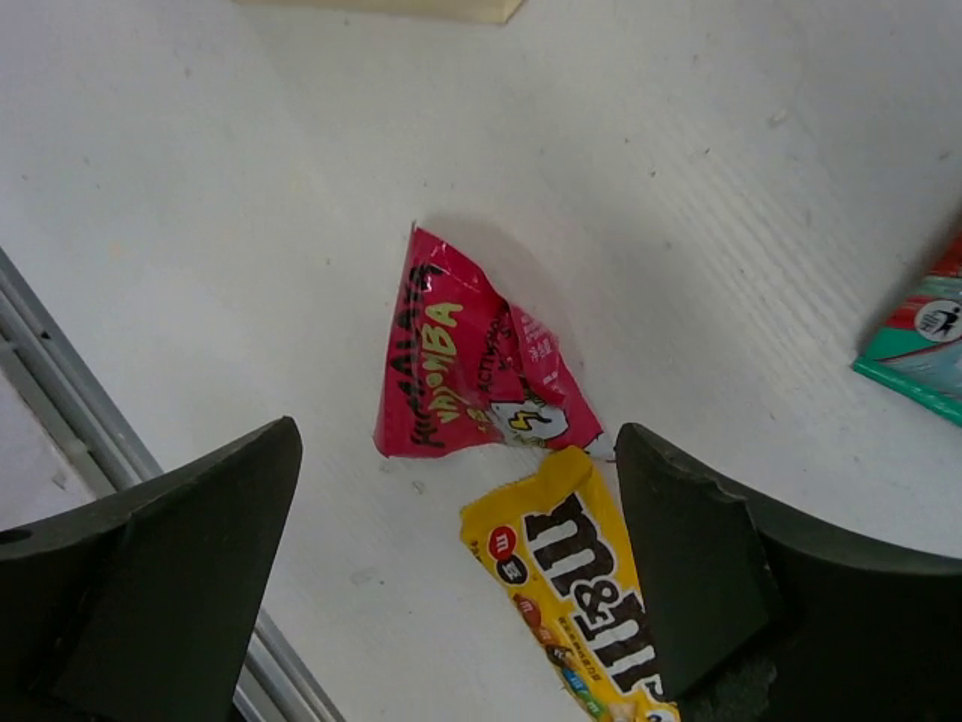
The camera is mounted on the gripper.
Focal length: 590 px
The Euclidean distance from the gripper fingertips to the yellow packet is 7.5cm.
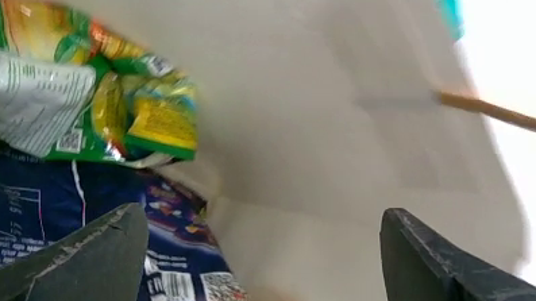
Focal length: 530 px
The Euclidean distance from the gripper fingertips to the packet at <34, 72> is 14.5cm.
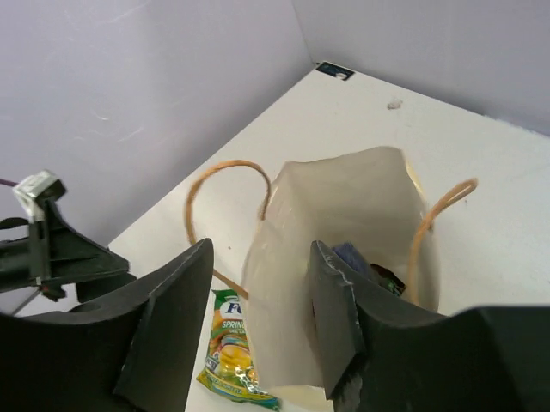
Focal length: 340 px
The Euclidean distance from the gripper fingertips to the green packet is 38.7cm.
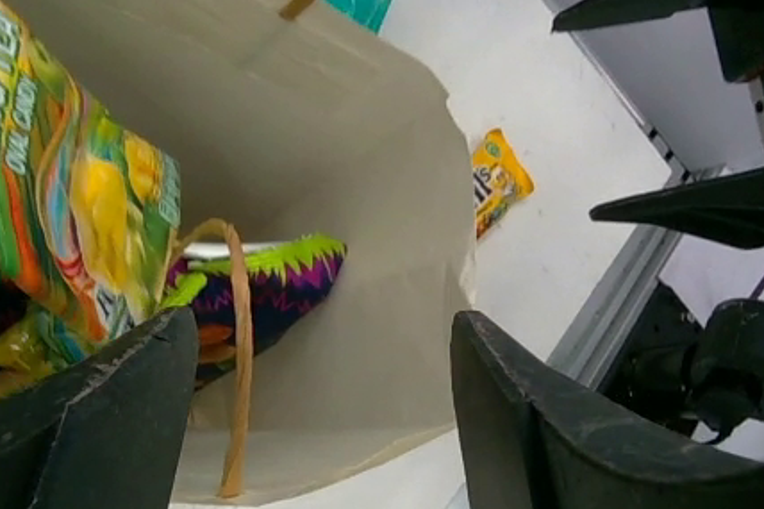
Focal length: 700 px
The Euclidean distance from the gripper fingertips to the paper bag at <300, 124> is 14.8cm.
